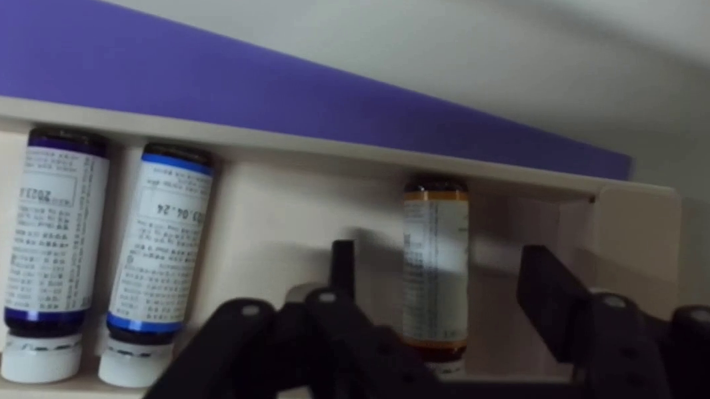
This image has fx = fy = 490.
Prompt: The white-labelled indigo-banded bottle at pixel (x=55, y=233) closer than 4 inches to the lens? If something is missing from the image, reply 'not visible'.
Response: nope

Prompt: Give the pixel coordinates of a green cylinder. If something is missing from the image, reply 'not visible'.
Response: not visible

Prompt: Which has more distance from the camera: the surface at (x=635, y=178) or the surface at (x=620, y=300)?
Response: the surface at (x=635, y=178)

